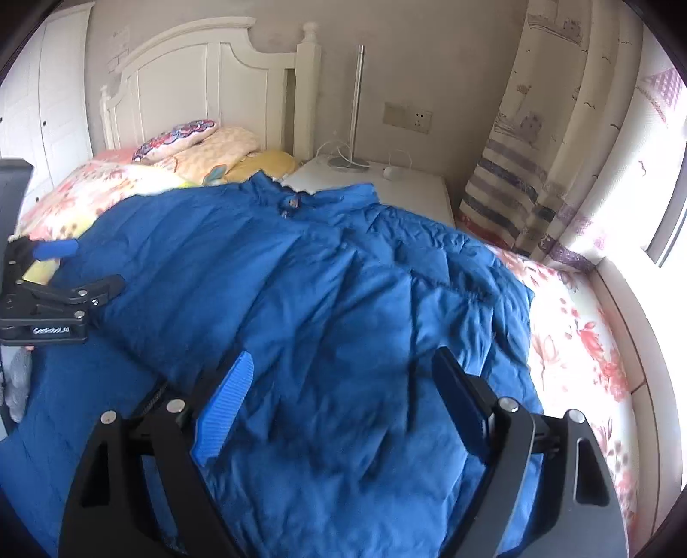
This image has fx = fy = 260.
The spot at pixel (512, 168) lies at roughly 0.543 m from the camera.
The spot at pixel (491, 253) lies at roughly 0.262 m from the camera.
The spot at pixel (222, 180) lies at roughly 0.783 m from the camera.
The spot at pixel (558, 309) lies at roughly 0.250 m from the camera.
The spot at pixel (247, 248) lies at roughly 0.182 m from the camera.
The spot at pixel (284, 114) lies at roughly 0.863 m from the camera.
